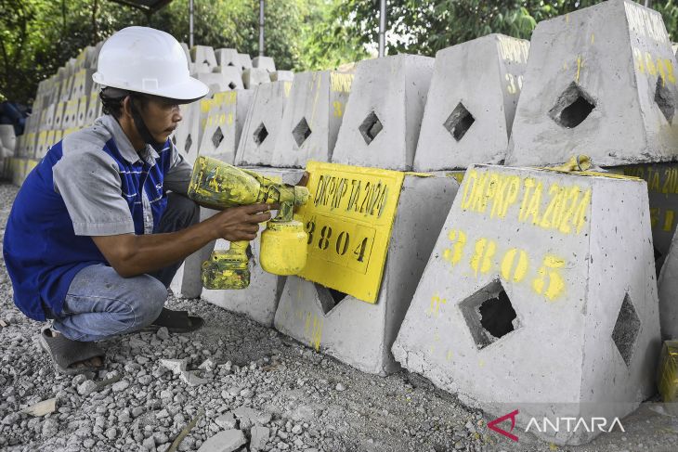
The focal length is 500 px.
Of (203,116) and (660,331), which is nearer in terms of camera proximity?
(660,331)

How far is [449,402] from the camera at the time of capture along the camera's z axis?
6.29 ft

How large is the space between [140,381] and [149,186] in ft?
2.81

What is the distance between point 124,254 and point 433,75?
5.61 feet

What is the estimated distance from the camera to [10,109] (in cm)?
1211

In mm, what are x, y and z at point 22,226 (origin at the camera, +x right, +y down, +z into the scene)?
(-1290, 0, 2033)

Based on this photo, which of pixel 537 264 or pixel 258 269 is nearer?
pixel 537 264

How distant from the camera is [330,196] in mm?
2387

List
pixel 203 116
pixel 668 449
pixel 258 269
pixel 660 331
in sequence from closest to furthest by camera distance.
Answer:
1. pixel 668 449
2. pixel 660 331
3. pixel 258 269
4. pixel 203 116

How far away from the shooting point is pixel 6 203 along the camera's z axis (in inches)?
269

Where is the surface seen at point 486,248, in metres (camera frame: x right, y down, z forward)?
(0.54, 0.08, 1.83)

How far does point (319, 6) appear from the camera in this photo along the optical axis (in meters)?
20.4

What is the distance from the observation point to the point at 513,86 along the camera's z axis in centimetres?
233

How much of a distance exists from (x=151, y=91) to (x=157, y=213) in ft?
2.06

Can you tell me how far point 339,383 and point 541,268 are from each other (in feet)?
3.06

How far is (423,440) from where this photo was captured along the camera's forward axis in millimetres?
1695

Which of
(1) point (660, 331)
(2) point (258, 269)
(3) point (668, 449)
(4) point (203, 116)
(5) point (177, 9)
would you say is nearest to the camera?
(3) point (668, 449)

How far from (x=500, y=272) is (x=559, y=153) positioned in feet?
2.18

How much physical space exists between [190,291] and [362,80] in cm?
166

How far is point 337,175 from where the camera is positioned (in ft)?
7.81

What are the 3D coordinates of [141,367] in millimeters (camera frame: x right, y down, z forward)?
(-860, 615, 2174)

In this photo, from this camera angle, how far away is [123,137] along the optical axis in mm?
2023

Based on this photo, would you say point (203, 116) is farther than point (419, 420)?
Yes
